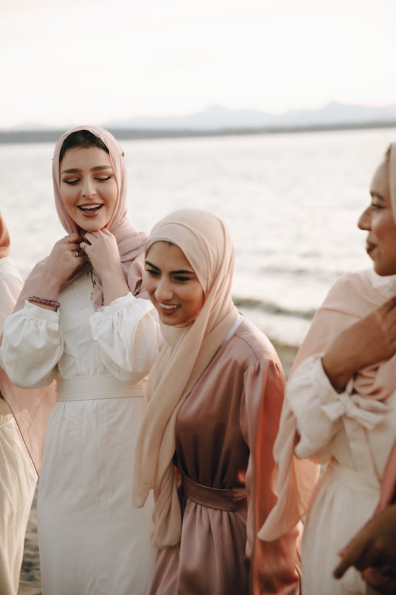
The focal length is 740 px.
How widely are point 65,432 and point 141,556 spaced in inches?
24.5

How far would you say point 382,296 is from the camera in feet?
8.10

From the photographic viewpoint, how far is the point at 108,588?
3168 millimetres

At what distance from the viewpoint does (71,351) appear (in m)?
3.28

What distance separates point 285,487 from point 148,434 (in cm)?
60

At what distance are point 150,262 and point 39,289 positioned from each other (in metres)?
0.75

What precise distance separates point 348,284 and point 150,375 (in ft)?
3.10

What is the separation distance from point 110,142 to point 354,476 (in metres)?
1.81

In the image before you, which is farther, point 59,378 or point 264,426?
point 59,378

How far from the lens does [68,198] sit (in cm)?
329

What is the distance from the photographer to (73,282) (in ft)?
11.3

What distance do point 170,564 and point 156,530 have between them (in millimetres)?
147

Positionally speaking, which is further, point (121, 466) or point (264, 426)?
point (121, 466)

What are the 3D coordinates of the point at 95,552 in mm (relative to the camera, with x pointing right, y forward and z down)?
(-445, 3197, 1102)

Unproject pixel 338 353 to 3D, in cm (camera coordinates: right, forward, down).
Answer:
(46, 242, 18)

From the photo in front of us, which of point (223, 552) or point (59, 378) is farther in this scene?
point (59, 378)

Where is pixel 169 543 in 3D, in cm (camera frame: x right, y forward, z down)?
(-11, 296, 98)

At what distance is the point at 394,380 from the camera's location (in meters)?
2.39

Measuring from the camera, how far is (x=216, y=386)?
280cm

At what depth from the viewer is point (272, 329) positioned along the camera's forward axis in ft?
40.9

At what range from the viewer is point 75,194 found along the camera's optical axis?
3.28 metres
